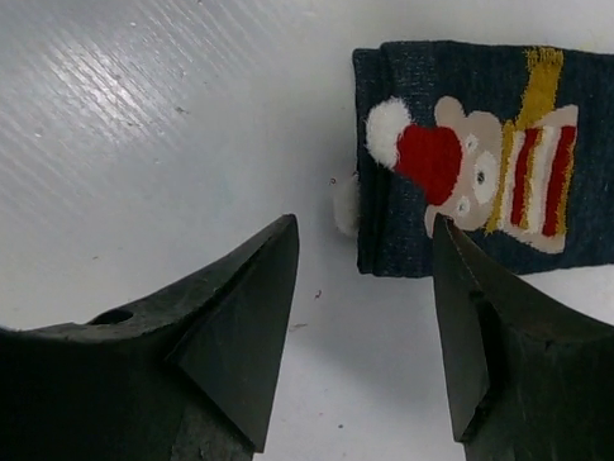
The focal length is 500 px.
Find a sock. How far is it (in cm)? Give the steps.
Location: (571, 158)
Opposite edges: (564, 51), (568, 267)
Apparent size = √((568 - 564)² + (267 - 51)²) = 216 px
True size ≈ 7.9 cm
Distance from the camera = focal length × true size / apparent size = 500 × 7.9 / 216 = 18.3 cm
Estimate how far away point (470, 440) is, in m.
0.089
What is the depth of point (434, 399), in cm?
20.3
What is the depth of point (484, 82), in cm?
17.0
